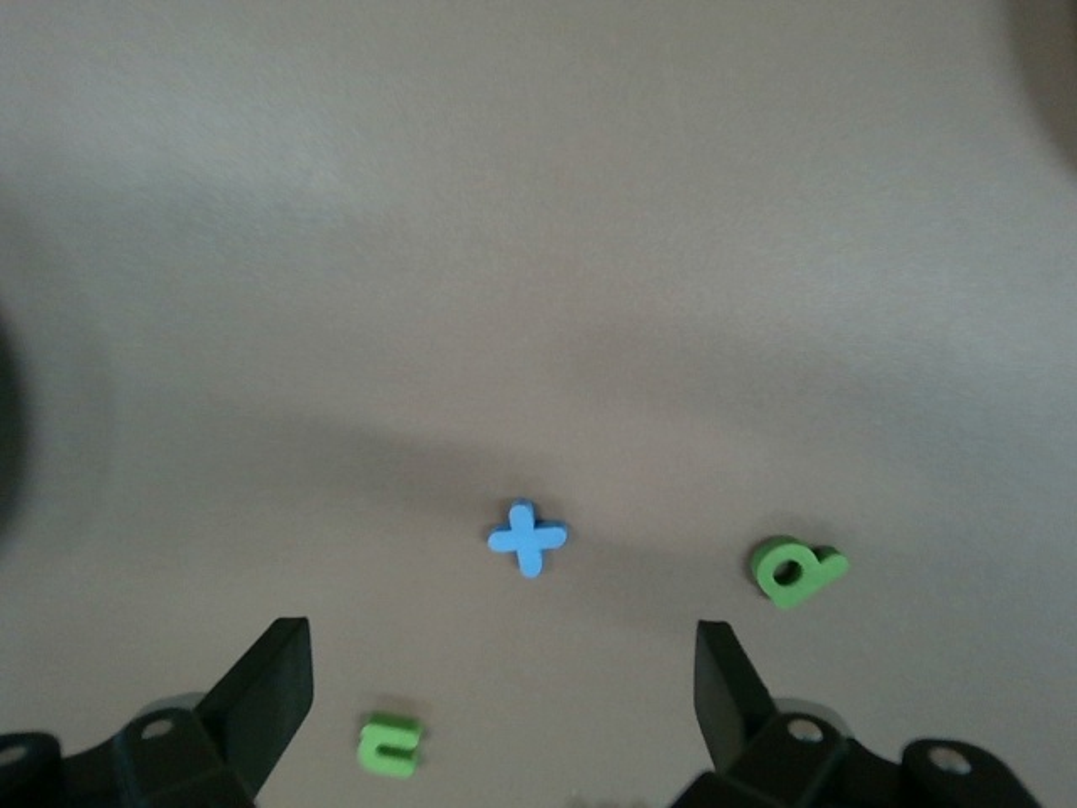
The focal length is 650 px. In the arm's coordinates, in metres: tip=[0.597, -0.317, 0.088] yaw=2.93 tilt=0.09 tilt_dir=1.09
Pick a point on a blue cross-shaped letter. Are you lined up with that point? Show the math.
Blue cross-shaped letter: at (525, 537)
Where the gripper would land: (522, 531)
Error right in the picture: about 0.002 m
Error up in the picture: about -0.003 m
Picture right, in the arm's axes = (cos(yaw), sin(yaw)) = (cos(2.93), sin(2.93)) = (-0.978, 0.210)
Picture up, in the arm's axes = (-sin(yaw), cos(yaw)) = (-0.210, -0.978)
Move = error right * picture right + error up * picture up = 0.002 * (-0.978, 0.210) + (-0.003) * (-0.210, -0.978) = (-0.001, 0.003) m
Goal = tip + move = (0.597, -0.317) + (-0.001, 0.003) = (0.596, -0.314) m
Length of the move = sqrt((-0.001)^2 + 0.003^2) = 0.003 m
Lined up (within 0.02 m)? 0.003 < 0.02, so yes
